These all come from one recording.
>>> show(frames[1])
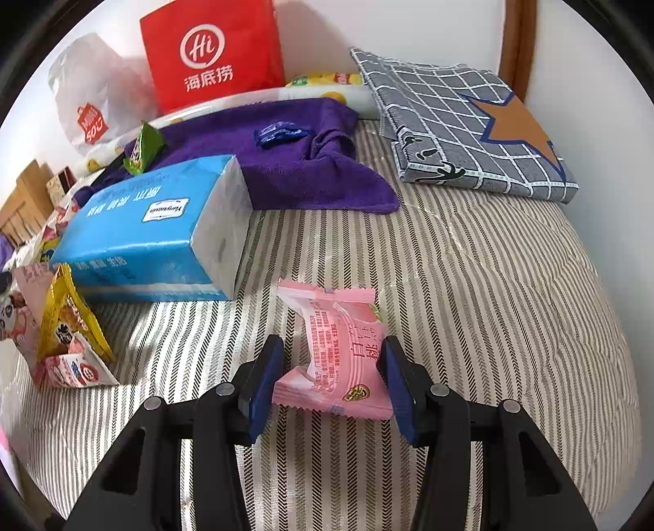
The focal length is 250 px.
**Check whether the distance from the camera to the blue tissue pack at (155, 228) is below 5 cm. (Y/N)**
N.

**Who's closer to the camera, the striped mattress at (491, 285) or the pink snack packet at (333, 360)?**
pink snack packet

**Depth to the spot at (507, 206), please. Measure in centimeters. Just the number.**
20.1

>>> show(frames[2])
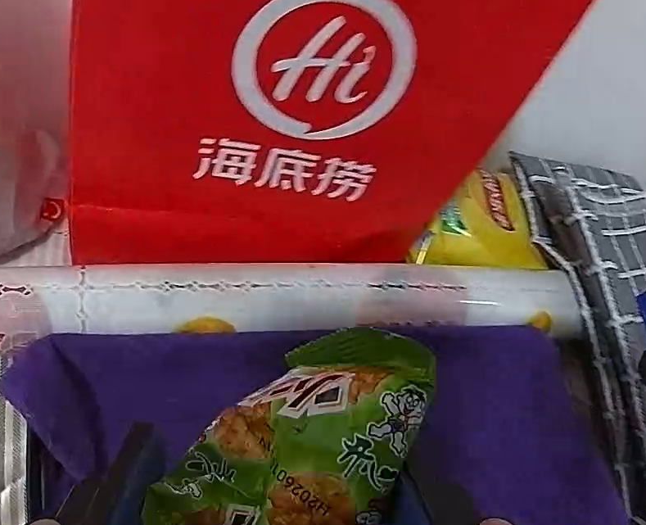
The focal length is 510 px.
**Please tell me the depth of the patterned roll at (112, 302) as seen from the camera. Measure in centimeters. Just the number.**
22.1

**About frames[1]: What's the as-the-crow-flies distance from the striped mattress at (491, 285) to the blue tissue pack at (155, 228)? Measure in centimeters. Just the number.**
20.1

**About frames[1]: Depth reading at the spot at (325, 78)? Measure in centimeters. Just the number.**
33.7

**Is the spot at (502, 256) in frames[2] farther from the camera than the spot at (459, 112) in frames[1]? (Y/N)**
Y.

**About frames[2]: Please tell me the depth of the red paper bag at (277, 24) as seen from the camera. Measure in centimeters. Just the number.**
19.7

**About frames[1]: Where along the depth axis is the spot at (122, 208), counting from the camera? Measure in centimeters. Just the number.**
11.0

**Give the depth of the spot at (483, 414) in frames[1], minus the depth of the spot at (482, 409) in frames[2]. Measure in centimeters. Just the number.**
-24.4

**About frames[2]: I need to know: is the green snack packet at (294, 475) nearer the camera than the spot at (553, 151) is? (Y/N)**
Y.

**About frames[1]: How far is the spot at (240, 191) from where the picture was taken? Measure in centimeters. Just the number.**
15.8

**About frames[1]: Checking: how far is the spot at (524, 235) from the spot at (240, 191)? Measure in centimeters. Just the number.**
23.8

